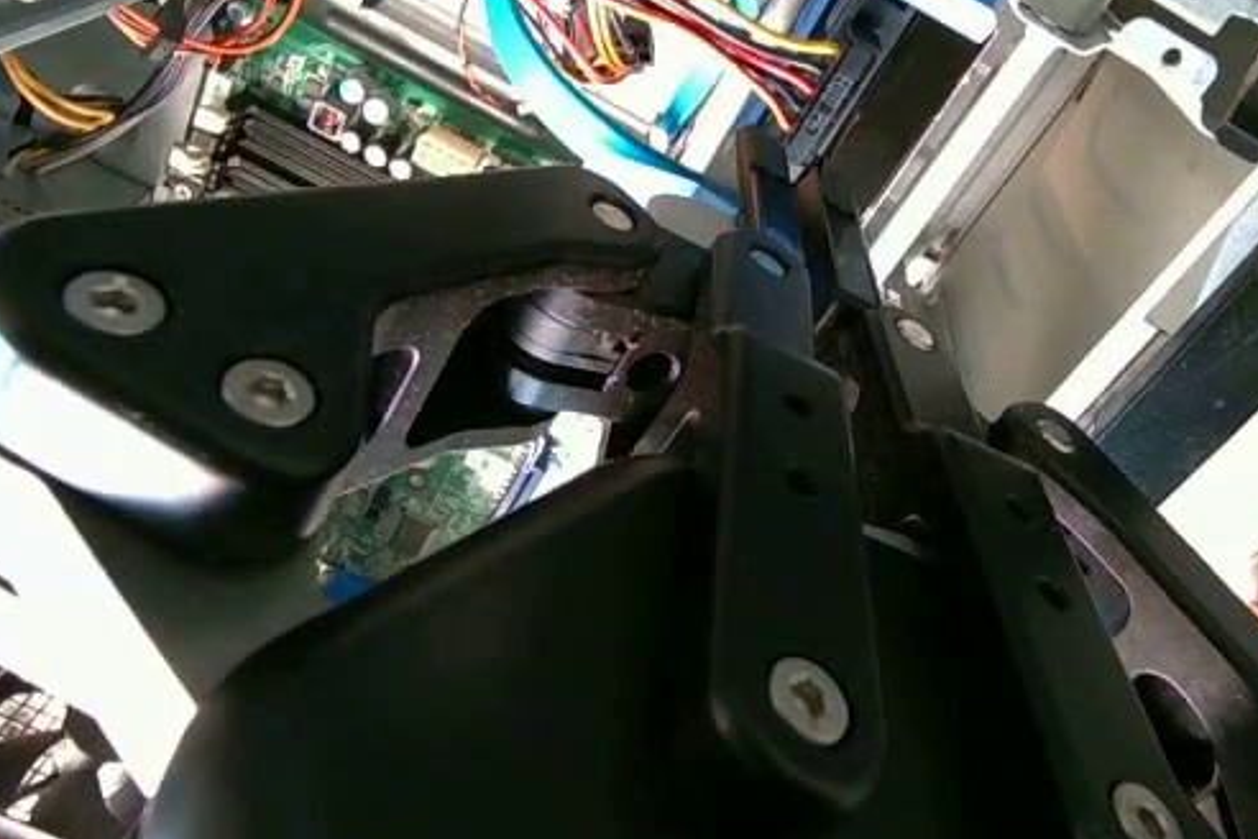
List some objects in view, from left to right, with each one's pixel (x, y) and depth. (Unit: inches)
1. green motherboard: [310, 108]; 13.2 in
2. green motherboard: [372, 533]; 16.8 in

